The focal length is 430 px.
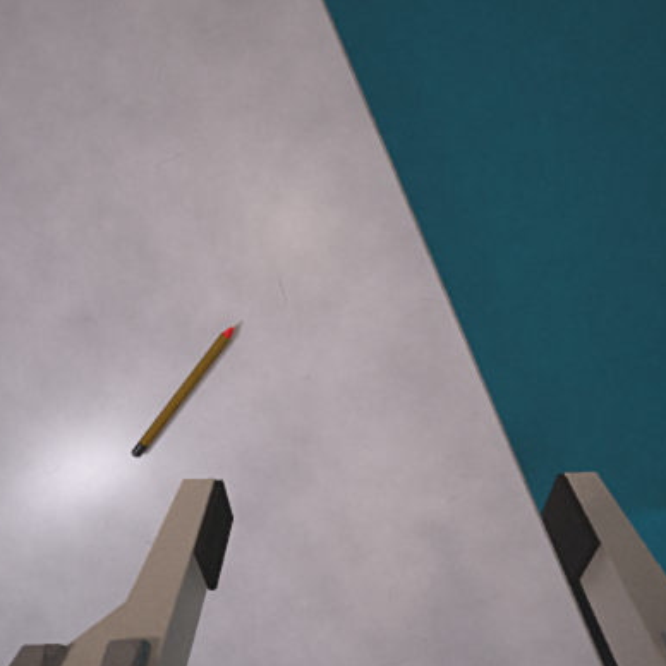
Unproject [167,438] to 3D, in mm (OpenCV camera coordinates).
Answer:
(-114, 74, 302)

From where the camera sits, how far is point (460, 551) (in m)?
0.272

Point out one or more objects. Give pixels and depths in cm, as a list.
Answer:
- pen [182,392]: 29.2 cm

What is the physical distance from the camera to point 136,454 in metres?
0.298

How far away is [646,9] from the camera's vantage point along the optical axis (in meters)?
1.046

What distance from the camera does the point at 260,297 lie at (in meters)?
0.289

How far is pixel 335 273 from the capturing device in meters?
0.281

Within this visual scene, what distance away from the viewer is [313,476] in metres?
0.287

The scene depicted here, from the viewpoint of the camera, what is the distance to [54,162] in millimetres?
309

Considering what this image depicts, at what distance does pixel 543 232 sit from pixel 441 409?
0.985m

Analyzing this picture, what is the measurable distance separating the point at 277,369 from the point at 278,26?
0.691 ft

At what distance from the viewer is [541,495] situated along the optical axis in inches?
43.30

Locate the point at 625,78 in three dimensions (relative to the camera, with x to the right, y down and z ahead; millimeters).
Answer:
(704, -609, 1054)

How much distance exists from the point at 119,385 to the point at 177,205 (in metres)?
0.128

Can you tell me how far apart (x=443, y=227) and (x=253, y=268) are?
932 millimetres
